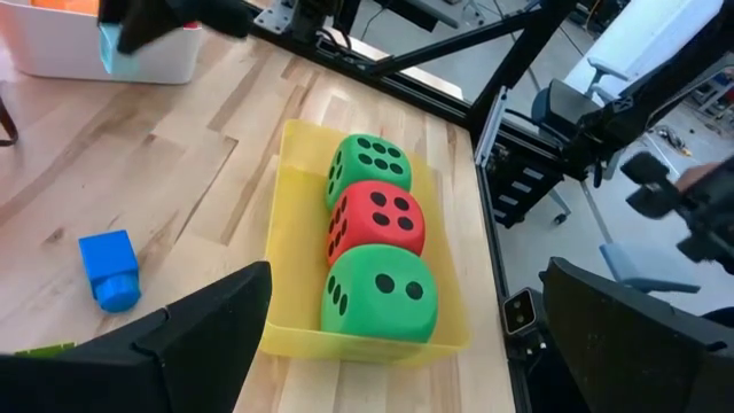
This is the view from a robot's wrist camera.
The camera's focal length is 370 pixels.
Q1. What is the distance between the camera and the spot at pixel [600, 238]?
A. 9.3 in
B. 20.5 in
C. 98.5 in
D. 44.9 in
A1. C

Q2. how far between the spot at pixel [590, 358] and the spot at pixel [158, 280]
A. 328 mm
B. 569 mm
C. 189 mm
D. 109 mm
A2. A

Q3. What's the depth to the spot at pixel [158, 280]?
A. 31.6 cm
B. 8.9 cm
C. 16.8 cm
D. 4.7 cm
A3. A

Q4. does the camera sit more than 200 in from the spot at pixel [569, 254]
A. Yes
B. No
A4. B

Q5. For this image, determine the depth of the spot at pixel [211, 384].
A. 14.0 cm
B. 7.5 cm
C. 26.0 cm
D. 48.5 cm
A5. B

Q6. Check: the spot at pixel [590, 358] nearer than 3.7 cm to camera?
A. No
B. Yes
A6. A

